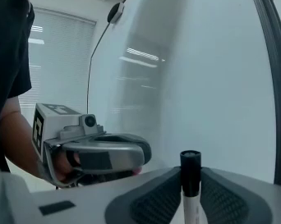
Ranking pixel (255,76) and pixel (224,100) by depth, the farther comes out as pixel (224,100).
Going straight from pixel (236,113) to pixel (255,76) covers 0.045 m.
Of the two, pixel (161,122) and pixel (99,122), the one nearest the camera is pixel (161,122).
In camera coordinates, pixel (162,17) has a depth of 0.223 m.
